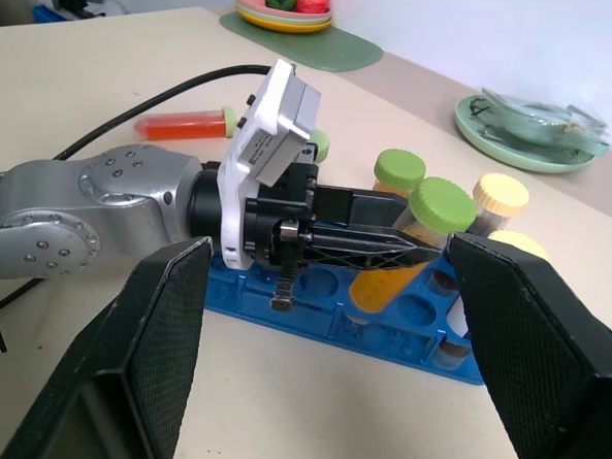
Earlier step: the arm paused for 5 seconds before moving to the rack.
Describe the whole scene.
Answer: A silver and black robot arm reaches over a pale table towards a blue rack holding tubes with green and cream caps. Another tube with reddish contents lies on the table behind the arm, and there are dishes towards the back. The dark fingers of the gripper carrying the camera show at the lower left and right.
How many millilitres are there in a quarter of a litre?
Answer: There are 250 millilitres in a quarter of a litre.
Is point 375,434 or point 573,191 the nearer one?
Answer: point 375,434
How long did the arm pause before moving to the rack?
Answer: It paused for 5 seconds.
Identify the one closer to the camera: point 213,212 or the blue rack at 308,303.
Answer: point 213,212
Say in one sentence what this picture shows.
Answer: A robot arm's gripper is at a capped tube with orange contents in a blue rack on a pale table.
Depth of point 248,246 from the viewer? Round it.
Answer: 21 centimetres
